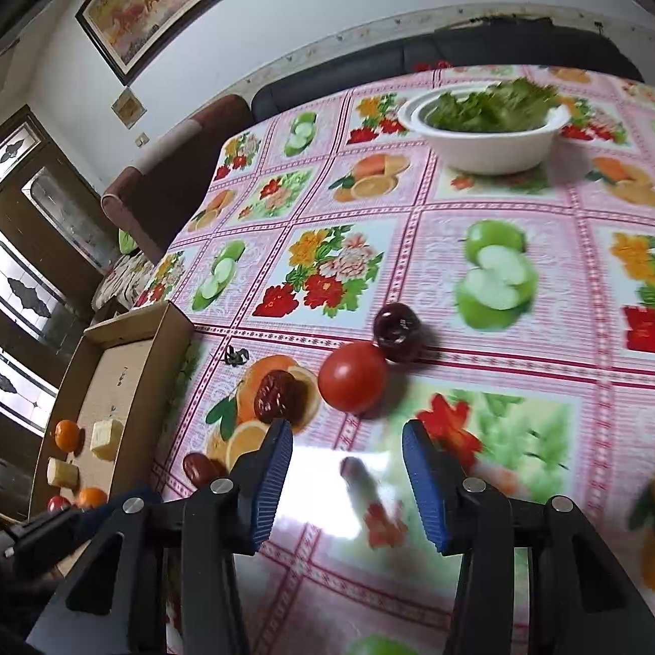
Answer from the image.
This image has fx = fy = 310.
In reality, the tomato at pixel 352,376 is 3.1 cm wide.
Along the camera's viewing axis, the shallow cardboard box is 26.8 cm out.
